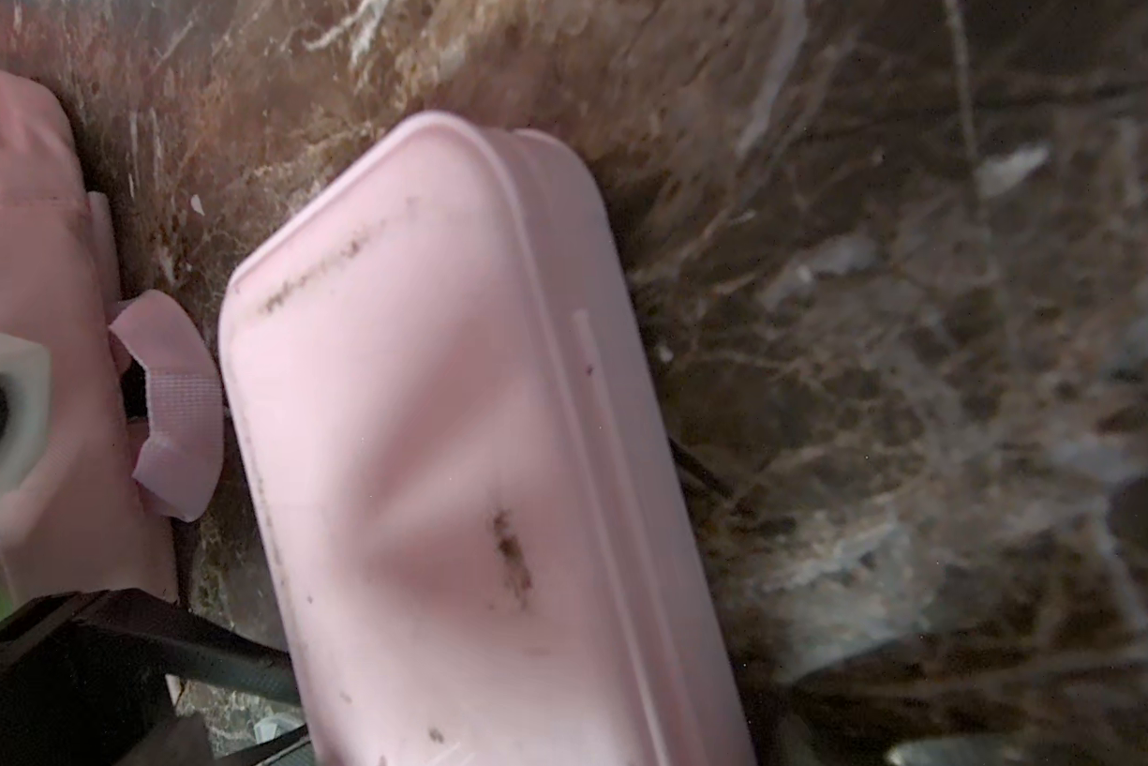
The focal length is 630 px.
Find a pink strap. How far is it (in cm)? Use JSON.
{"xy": [183, 449], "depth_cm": 19.2}
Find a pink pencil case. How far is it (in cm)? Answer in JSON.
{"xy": [488, 574], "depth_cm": 9.1}
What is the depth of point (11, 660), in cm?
14.4
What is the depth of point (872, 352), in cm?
8.2
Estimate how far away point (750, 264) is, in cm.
9.1
